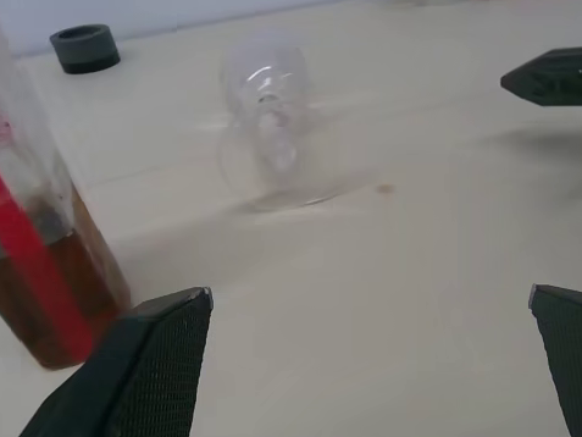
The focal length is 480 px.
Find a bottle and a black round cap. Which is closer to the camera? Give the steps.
Bottle: pixel (20, 230), depth ≈ 17.3 cm
Black round cap: pixel (84, 46), depth ≈ 51.5 cm
Depths: 17.3 < 51.5
Answer: bottle
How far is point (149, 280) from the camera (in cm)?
25.2
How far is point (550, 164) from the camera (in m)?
0.300
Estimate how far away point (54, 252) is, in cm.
18.3
